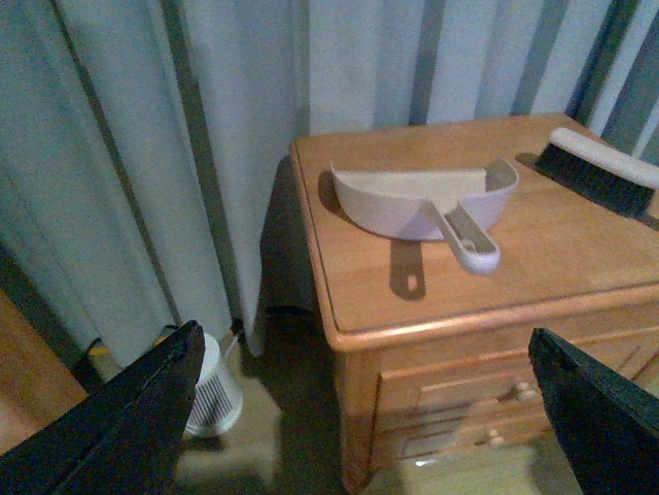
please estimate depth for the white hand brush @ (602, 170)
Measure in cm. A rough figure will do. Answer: 51
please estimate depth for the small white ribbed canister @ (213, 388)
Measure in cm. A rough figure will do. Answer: 71
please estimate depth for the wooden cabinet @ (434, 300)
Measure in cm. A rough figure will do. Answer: 41
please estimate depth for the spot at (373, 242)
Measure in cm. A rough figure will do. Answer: 48
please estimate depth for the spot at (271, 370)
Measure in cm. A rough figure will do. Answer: 87
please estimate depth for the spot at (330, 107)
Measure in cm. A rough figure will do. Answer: 65
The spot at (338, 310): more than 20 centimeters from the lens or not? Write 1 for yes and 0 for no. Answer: 1
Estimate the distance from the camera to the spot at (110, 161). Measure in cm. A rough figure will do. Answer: 63
